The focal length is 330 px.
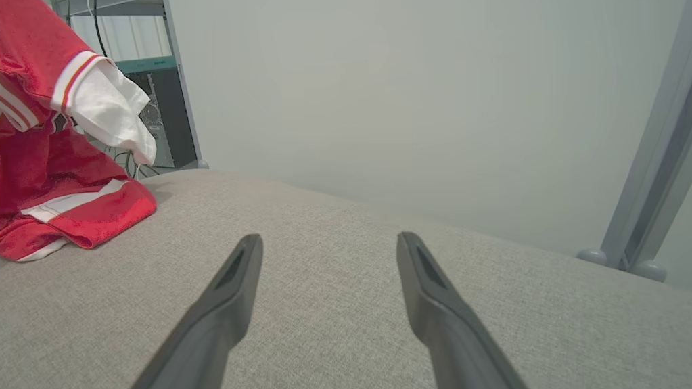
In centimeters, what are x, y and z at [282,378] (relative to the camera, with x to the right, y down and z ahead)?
(-3.3, 9.5, 16.4)

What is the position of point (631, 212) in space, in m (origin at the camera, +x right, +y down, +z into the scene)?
(0.395, 0.026, 0.475)

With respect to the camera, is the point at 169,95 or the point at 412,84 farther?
the point at 169,95

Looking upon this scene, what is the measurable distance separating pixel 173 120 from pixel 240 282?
1620 millimetres

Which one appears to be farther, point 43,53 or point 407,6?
point 407,6

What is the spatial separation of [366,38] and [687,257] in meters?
0.56

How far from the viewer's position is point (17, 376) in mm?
167

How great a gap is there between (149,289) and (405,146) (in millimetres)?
476

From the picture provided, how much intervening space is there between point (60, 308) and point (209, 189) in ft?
0.77

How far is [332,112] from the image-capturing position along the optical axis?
660mm

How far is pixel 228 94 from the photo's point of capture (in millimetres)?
782

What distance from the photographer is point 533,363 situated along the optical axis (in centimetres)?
17.5

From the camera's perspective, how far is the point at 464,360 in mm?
66

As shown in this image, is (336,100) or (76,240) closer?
(76,240)

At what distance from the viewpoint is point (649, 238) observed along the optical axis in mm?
474

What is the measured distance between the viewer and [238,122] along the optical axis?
2.620 feet

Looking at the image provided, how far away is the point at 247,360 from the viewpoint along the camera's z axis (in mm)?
175
